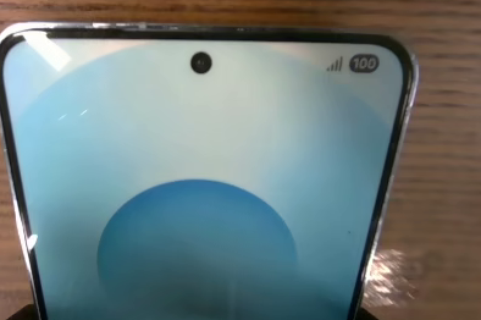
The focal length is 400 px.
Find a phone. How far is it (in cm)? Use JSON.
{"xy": [203, 138], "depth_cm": 7.2}
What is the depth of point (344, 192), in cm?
7.7
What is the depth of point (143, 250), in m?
0.082
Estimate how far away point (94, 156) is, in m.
0.074
